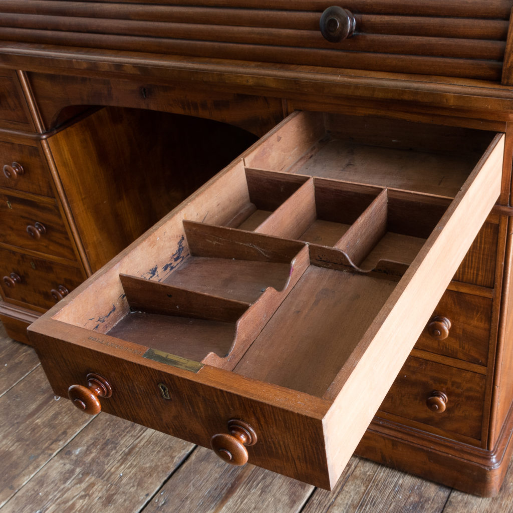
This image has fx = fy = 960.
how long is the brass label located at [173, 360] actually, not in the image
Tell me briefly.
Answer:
0.07 m or so.
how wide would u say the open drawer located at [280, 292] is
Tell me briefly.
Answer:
Somewhere near 0.39 m.
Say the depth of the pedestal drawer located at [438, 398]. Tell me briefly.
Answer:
Approximately 1.82 m.
